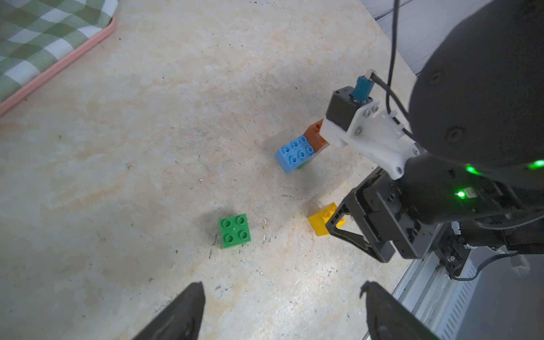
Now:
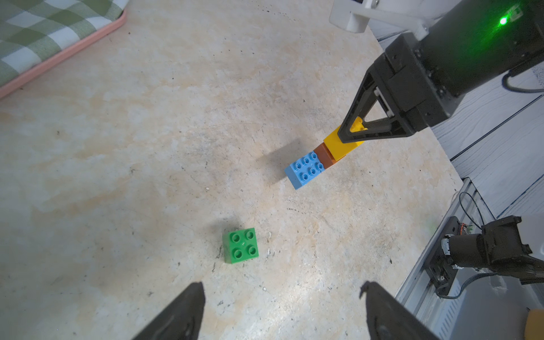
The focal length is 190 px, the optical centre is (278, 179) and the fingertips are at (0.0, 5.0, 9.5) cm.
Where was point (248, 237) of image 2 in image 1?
[239, 223]
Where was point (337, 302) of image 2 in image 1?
[337, 285]
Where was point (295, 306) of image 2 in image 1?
[293, 290]
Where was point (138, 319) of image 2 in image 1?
[140, 303]
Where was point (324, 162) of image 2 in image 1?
[314, 145]
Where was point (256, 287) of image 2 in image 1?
[253, 272]
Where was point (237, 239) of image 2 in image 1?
[228, 225]
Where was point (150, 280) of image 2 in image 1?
[150, 267]
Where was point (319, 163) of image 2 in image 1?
[308, 146]
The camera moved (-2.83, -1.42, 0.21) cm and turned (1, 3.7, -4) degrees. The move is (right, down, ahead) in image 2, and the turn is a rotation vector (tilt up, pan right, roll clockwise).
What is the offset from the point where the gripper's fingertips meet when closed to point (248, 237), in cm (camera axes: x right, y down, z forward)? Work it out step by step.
Same point in image 1: (239, 223)
Lens distortion: small
With the camera's turn undone = (239, 223) rotated by (-1, -3.7, 4) degrees = (223, 224)
Parallax in x = 223 - 248 = -25 px
Pixels from centre = 223 - 278 = -55 px
Depth = (focal length · move right - pixels from centre · move ahead) / parallax = (190 · (-2.83) - (-55) · 0.21) / (-25) = (-537.7 - (-11.55)) / (-25) = -526.15 / (-25) = 21.0 cm
Right of the camera ≈ -3.3 cm
Down from the camera ≈ 6.0 cm
From the fingertips = (right, down, depth) - fingertips = (-3.3, 6.0, 21.0) - (0.0, 5.0, 9.5) = (-3.3, 1.0, 11.5) cm
Between the fingers? no
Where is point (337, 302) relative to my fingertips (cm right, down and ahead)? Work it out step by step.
Same point in image 1: (337, 285)
Lens distortion: small
With the camera's turn undone = (337, 285) rotated by (-1, -3.7, 4) degrees = (317, 291)
Parallax in x = 317 - 337 = -20 px
Pixels from centre = 317 - 278 = 39 px
Depth = (focal length · move right - pixels from centre · move ahead) / parallax = (190 · (-2.83) - 39 · 0.21) / (-20) = (-537.7 - 8.19) / (-20) = -545.89 / (-20) = 27.3 cm
Right of the camera ≈ 8.4 cm
Down from the camera ≈ 16.5 cm
From the fingertips = (right, down, depth) - fingertips = (8.4, 16.5, 27.3) - (0.0, 5.0, 9.5) = (8.4, 11.5, 17.8) cm
Between the fingers? no
